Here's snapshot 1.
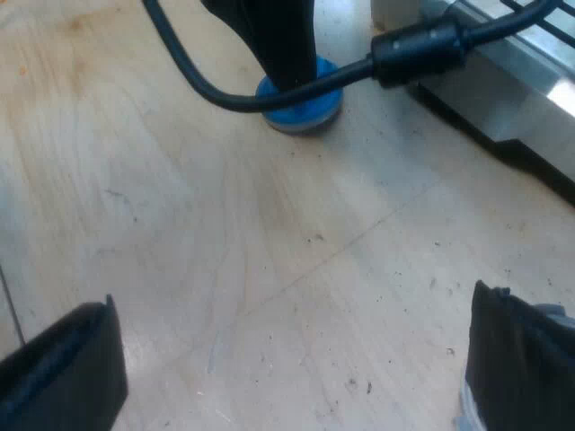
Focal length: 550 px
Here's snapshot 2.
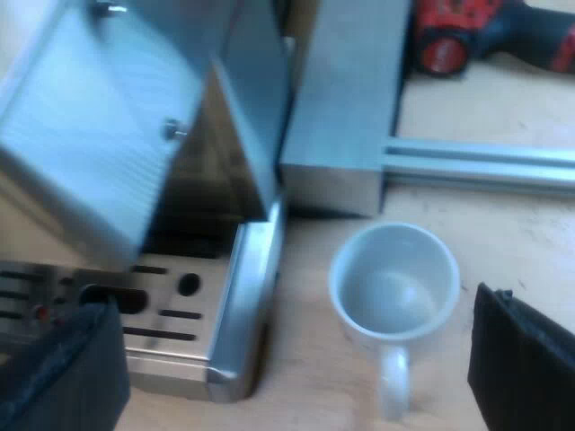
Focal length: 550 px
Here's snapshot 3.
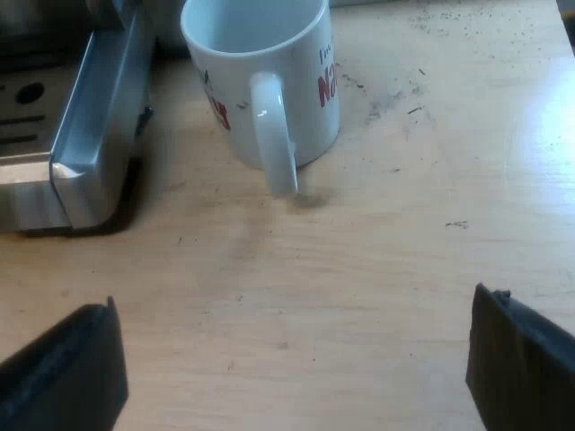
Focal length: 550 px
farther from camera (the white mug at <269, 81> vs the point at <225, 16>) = point at <225, 16>
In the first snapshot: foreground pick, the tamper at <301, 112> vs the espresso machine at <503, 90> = espresso machine
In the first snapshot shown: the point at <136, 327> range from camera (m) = 0.260
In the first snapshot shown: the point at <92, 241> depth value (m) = 0.292
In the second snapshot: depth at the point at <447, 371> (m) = 0.415
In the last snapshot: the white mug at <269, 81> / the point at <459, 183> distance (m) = 0.130
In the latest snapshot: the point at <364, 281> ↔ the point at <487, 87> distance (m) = 0.165
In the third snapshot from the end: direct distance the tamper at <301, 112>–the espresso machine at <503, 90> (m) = 0.103
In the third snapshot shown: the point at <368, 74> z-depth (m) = 0.393
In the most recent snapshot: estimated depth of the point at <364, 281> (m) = 0.303
